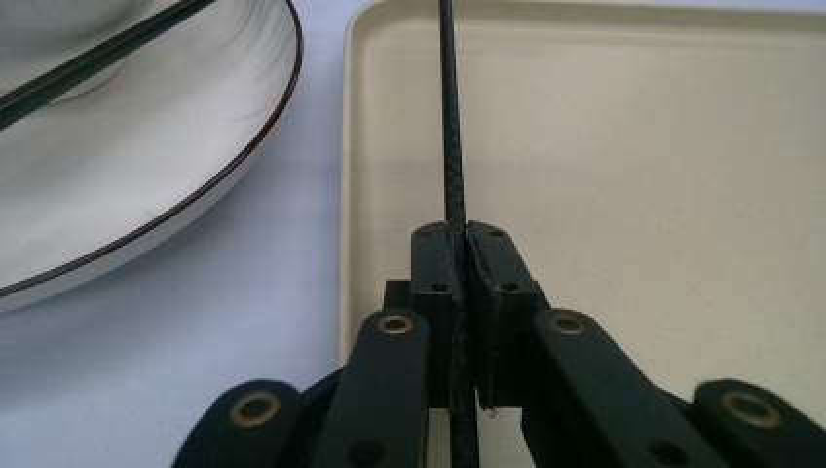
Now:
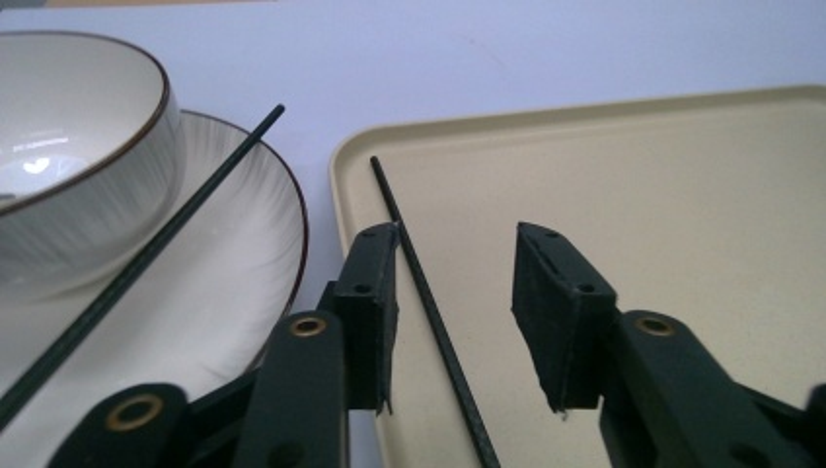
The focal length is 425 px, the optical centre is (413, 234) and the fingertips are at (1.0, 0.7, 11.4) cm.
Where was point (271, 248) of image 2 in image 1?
[255, 101]
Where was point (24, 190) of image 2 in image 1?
out of view
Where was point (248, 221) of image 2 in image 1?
[240, 69]
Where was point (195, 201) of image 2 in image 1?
[169, 16]
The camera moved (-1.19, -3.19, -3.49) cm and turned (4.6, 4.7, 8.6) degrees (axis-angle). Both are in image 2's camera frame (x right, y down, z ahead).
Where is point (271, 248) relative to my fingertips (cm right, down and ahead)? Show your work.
Match in image 1: (255, 101)
Lens distortion: small
With the camera's turn undone = (255, 101) rotated by (-4.6, -4.7, -8.6) degrees = (202, 161)
Parallax in y = 161 - 248 = -87 px
Pixels from centre = 161 - 234 = -73 px
Depth = (focal length * move down - pixels from centre * move ahead) / parallax = (425 * (-3.19) - (-73) * (-3.49)) / (-87) = (-1355.75 - 254.77) / (-87) = -1610.52 / (-87) = 18.5 cm
Right of the camera = (x - centre x) * depth / focal length = (271 - 413) * 18.5 / 425 = -6.2 cm
Down from the camera = (y - centre y) * depth / focal length = (248 - 234) * 18.5 / 425 = 0.6 cm
From the fingertips = (right, down, depth) - fingertips = (-6.2, 0.6, 18.5) - (1.0, 0.7, 11.4) = (-7.2, -0.1, 7.1) cm
Is that point where the fingertips would close? no
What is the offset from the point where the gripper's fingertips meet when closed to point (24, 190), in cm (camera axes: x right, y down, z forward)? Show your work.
Match in image 1: out of view, so can't triangulate
Depth ~ 17.3 cm
Right of the camera ~ -16.0 cm
Down from the camera ~ -1.8 cm
From the fingertips = (right, down, depth) - fingertips = (-16.0, -1.8, 17.3) - (1.0, 0.7, 11.4) = (-17.0, -2.5, 5.9) cm
Is that point where the fingertips would close? no
